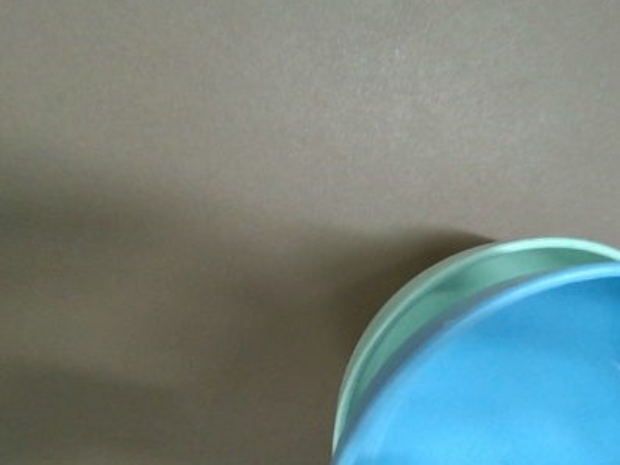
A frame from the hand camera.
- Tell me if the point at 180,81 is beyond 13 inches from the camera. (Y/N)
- N
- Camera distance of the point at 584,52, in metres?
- approx. 0.227 metres
